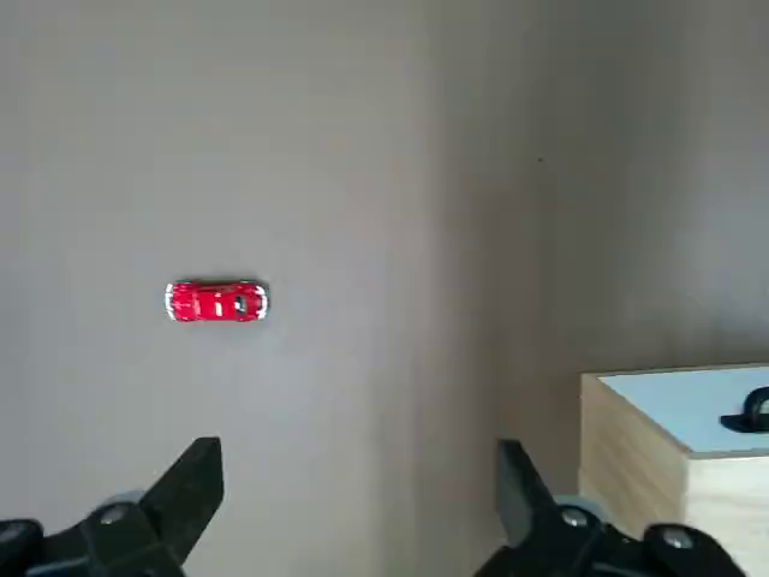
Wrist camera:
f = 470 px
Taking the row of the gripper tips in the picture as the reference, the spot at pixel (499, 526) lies below it.
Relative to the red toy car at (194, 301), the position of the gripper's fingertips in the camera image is lower.
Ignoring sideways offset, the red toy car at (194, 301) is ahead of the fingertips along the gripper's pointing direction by 38 cm.
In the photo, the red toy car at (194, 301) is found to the left of the gripper.
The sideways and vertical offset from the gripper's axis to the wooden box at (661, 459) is 25 cm to the right and 13 cm down.
